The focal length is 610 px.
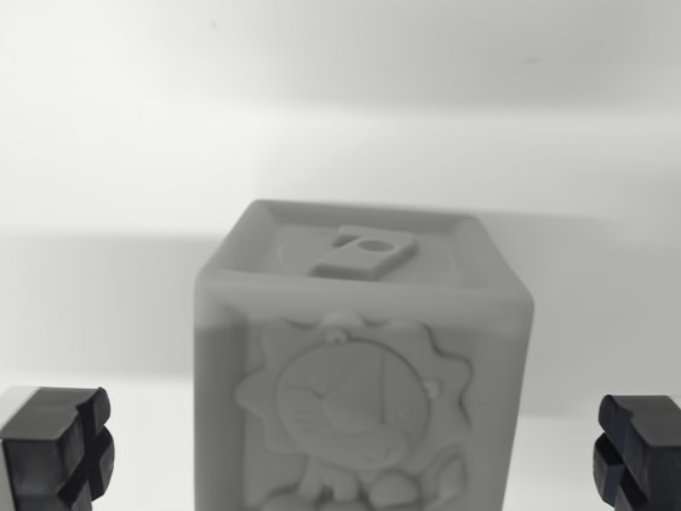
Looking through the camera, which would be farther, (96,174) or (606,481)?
(96,174)

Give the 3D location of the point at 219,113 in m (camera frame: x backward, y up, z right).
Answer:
(-0.142, 0.033, -0.028)

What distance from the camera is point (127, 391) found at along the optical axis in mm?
165

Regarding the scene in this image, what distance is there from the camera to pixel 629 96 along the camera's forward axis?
0.446 ft

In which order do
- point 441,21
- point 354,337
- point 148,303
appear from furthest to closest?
point 148,303 → point 441,21 → point 354,337

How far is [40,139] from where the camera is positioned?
146mm

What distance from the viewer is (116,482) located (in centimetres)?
17.4

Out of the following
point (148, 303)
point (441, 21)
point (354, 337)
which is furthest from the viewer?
point (148, 303)

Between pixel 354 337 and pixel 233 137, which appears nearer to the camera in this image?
pixel 354 337

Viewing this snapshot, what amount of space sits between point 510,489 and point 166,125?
5.18 inches

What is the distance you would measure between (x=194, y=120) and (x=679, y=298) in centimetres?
12.5

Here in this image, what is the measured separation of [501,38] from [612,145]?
36mm

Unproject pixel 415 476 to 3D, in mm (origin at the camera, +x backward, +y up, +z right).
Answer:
(-107, -39, 13)

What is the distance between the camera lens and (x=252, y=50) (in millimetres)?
137

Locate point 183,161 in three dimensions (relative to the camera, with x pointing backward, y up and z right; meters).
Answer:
(-0.145, 0.022, -0.037)

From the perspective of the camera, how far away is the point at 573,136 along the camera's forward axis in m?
0.139

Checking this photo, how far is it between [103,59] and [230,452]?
90 millimetres

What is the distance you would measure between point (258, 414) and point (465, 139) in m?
0.077

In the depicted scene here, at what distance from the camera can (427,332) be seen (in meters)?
0.100

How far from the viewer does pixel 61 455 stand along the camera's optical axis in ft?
0.298

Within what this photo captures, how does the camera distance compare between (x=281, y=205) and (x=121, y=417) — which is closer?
(x=281, y=205)

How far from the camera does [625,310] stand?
15.2cm

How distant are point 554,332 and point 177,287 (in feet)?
0.314
